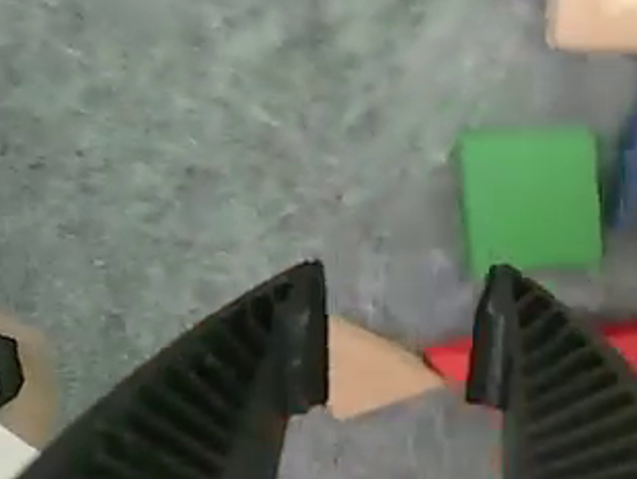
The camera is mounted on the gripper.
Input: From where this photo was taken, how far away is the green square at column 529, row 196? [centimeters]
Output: 23 centimetres
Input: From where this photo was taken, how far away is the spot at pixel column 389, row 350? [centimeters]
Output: 25 centimetres
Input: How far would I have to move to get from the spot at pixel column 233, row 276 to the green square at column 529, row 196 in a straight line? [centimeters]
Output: 8 centimetres
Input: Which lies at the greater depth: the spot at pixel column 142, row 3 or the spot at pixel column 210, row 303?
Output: the spot at pixel column 210, row 303
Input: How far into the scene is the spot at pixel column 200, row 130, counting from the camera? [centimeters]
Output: 23 centimetres
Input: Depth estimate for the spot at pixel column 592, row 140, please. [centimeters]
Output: 23 centimetres
